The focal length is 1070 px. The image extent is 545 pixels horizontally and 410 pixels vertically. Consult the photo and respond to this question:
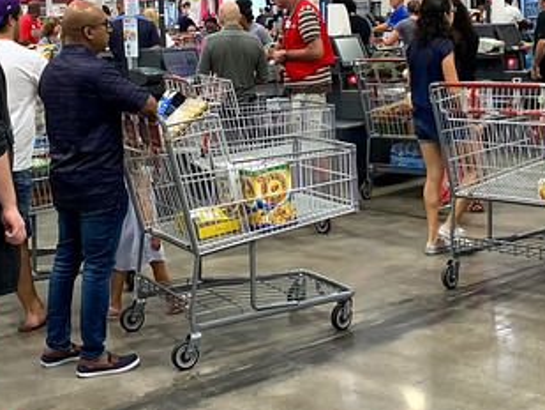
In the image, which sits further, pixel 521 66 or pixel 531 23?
pixel 531 23

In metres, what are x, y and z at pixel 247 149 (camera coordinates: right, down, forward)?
(-0.14, -0.30, 5.82)

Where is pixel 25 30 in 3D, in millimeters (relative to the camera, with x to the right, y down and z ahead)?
(-2453, -1725, 10503)

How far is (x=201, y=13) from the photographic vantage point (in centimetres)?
3127

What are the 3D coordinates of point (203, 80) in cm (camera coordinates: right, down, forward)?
(-45, -82, 699)

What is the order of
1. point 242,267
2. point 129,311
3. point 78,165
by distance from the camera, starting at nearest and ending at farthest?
point 78,165, point 129,311, point 242,267

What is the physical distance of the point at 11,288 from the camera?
13.0 feet

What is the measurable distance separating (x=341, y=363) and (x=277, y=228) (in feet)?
2.30

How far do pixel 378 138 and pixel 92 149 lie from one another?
4.85 metres

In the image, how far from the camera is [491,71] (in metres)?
9.74

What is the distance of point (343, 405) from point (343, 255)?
2.80 metres

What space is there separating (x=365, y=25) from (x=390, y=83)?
266 inches

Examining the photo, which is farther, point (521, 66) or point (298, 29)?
point (521, 66)

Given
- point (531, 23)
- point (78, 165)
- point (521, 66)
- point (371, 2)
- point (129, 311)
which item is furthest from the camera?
point (371, 2)

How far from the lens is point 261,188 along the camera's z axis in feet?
16.7

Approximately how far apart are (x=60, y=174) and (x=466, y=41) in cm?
333

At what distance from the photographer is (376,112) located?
28.6 feet

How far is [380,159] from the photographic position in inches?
375

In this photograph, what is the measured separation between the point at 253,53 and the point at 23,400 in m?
3.71

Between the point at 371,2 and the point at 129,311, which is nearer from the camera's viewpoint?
the point at 129,311

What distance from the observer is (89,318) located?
487cm

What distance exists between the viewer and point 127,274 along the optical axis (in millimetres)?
6554

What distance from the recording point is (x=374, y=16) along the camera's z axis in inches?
960
